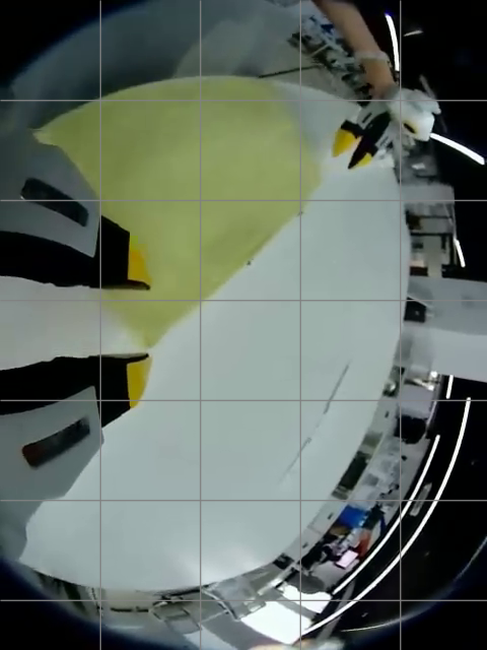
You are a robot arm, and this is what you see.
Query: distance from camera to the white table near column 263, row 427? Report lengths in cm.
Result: 25.6 centimeters.
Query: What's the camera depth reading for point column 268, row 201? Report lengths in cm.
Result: 21.8 centimeters.
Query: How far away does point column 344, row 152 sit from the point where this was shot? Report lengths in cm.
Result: 37.7 centimeters.
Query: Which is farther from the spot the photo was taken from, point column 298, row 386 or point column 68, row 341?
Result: Point column 298, row 386.
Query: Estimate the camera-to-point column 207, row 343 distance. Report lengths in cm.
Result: 19.0 centimeters.
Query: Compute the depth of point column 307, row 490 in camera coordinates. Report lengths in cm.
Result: 42.4 centimeters.
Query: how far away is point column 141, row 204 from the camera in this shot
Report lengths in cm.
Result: 13.0 centimeters.
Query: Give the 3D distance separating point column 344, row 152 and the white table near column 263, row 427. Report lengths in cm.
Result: 62.4 centimeters.
